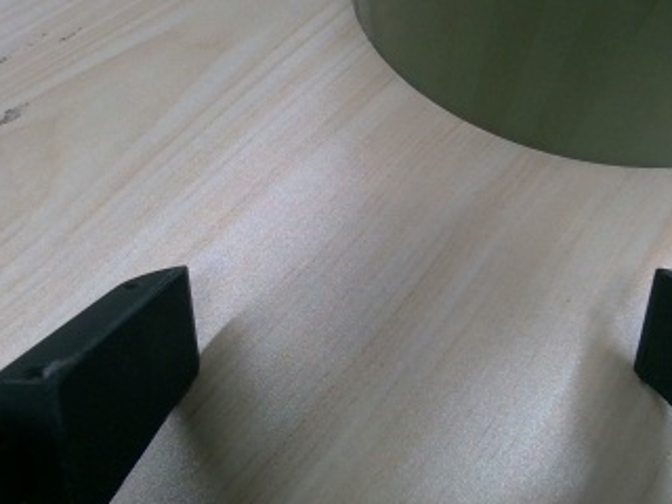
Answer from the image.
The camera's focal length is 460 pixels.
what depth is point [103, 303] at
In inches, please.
2.9 inches
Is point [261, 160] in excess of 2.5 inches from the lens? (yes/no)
yes
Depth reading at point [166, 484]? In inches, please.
3.6 inches
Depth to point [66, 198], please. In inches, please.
4.8 inches
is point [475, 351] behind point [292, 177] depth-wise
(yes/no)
no
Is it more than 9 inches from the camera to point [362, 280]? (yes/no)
no
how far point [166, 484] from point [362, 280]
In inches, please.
2.2 inches
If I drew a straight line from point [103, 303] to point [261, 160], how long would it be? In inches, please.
2.5 inches
